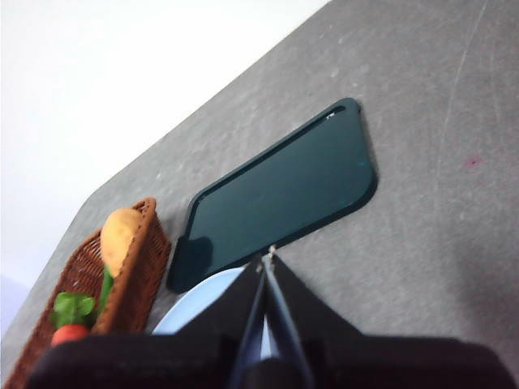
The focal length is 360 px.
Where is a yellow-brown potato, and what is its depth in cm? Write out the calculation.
Position in the image: (122, 224)
Endpoints: (105, 263), (128, 208)
Apparent size = √((128 − 105)² + (263 − 208)²) = 60 px
Physical size ≈ 7.0 cm
Distance = focal length × physical size ÷ apparent size = 360 × 7.0 ÷ 60 = 42.0 cm
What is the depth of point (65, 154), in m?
0.953
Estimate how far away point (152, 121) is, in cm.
86.8
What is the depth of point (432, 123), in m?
0.300
